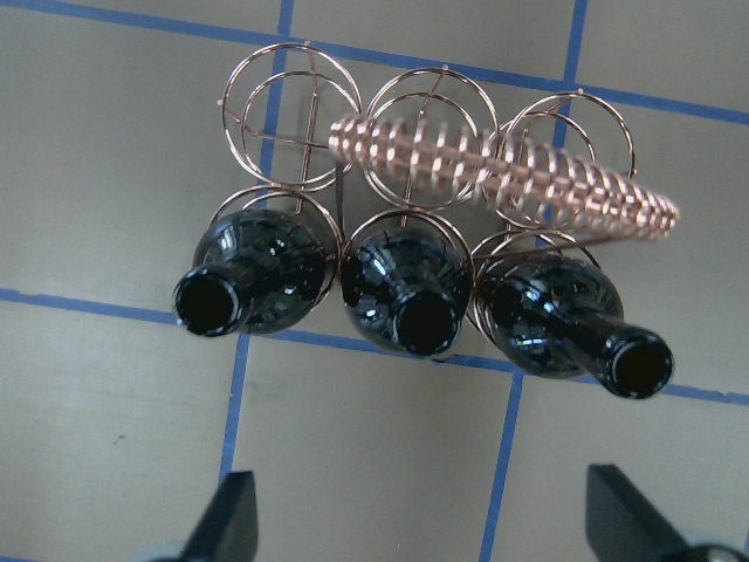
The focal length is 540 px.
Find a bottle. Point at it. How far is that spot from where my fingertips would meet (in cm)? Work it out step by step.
Where the fingertips would meet: pixel (418, 480), depth ≈ 16.0 cm
Bottle: pixel (550, 309), depth ≈ 28.3 cm
Forward = object depth - fingertip depth = 28.3 - 16.0 = 12.3 cm
Right of the fingertips ≈ 7.7 cm
Down from the fingertips ≈ -4.3 cm
Straight-line distance = √(forward² + right² + down²) = √(12.3² + 7.7² + (-4.3)²) = 15.1 cm
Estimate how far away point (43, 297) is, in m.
0.45
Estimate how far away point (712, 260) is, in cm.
45.8
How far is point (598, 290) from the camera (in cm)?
28.1
